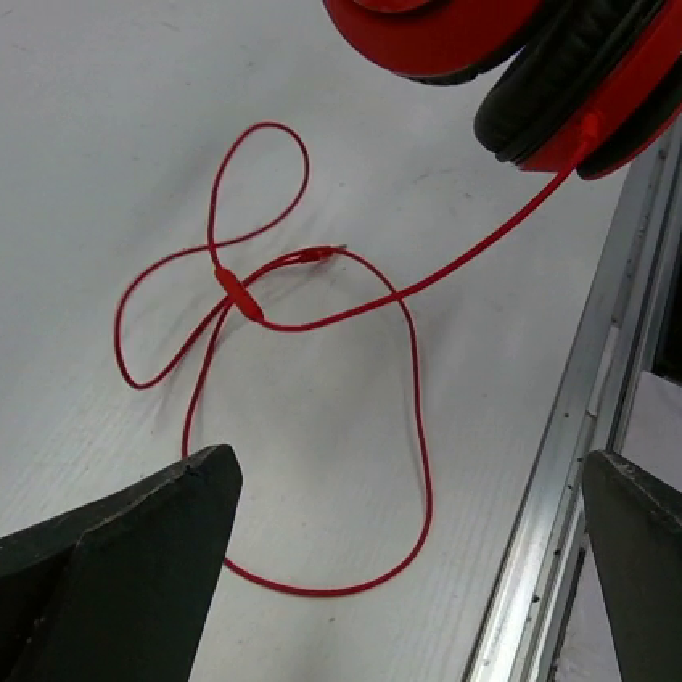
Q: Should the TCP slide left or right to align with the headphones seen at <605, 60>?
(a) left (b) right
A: b
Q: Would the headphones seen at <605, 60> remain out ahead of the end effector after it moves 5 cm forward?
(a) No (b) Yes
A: b
